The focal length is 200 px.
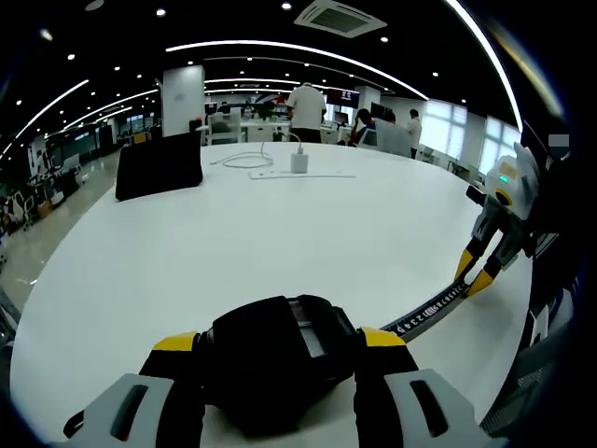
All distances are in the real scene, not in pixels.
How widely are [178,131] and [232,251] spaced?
19.001 feet

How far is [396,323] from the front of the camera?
6.03 inches

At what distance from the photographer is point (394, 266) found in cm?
22.9

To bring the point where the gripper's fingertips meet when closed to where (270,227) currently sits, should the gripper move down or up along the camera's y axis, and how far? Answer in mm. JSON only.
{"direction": "up", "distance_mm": 72}

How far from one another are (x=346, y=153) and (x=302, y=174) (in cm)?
49.7

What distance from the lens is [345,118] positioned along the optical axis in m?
3.164

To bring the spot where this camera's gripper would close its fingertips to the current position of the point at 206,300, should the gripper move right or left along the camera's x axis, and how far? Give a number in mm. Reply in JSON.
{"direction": "left", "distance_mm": 82}

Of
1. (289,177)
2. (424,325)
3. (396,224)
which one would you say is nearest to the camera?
(424,325)

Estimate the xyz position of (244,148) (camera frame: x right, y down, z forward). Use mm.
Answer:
(-188, -377, 778)

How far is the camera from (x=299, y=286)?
0.197 m

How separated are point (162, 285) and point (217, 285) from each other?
0.064m

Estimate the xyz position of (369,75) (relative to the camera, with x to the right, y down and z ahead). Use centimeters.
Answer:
(233.7, -466.9, 394.1)

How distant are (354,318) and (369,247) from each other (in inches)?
4.78

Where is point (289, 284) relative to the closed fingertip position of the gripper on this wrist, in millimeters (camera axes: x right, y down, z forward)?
(-3, -10, 84)

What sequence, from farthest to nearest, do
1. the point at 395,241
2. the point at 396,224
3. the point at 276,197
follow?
the point at 276,197 → the point at 396,224 → the point at 395,241

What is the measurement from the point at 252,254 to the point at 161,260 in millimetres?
116

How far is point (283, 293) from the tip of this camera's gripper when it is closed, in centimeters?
7.4

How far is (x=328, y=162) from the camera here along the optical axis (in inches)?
25.55

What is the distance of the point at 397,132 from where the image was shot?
1324 millimetres

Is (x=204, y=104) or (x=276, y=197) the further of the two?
(x=204, y=104)

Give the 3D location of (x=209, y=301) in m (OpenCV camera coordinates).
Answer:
(-0.076, 0.061, 0.172)

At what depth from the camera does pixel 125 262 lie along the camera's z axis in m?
0.195

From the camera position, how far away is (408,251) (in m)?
0.256

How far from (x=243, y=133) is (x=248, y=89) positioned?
383.7 cm

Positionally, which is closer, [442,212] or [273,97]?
[442,212]

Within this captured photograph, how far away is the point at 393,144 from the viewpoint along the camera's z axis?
133.9cm
